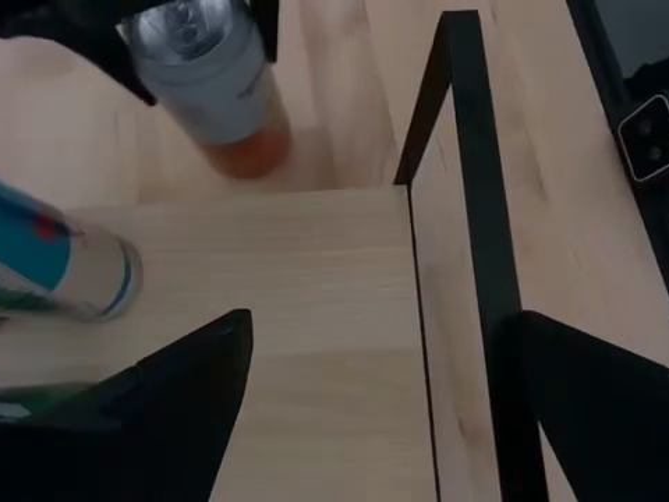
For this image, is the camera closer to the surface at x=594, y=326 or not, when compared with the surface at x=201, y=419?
nope
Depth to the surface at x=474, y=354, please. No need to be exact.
28 centimeters
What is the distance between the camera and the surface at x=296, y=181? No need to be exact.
32 centimeters
